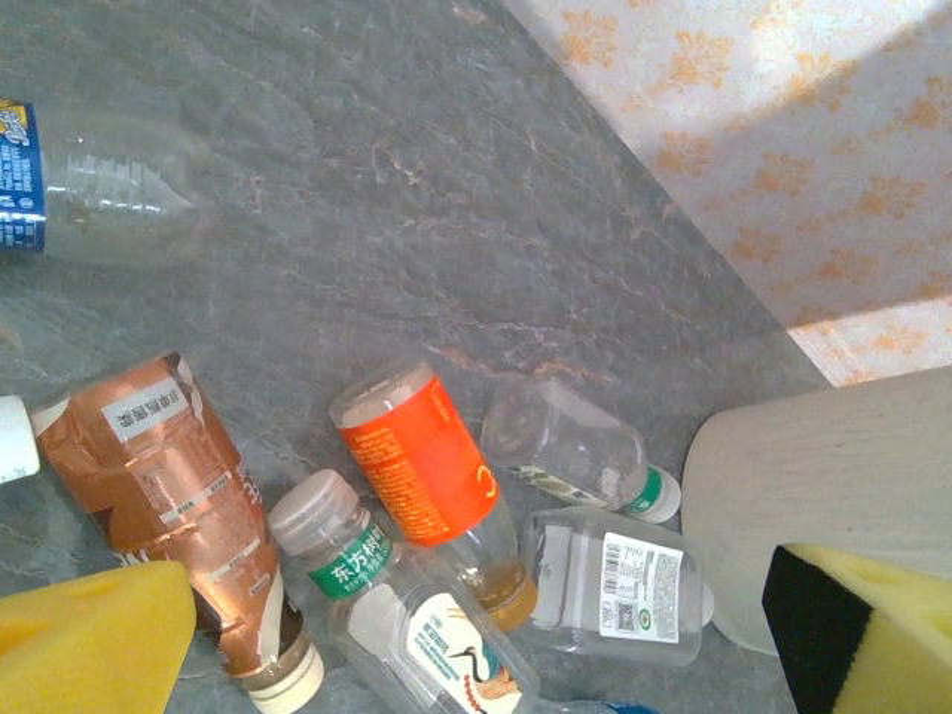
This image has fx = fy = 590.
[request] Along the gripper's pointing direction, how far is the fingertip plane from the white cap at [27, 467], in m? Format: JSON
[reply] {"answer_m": 0.095}
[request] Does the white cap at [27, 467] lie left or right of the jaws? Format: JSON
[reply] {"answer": "left"}
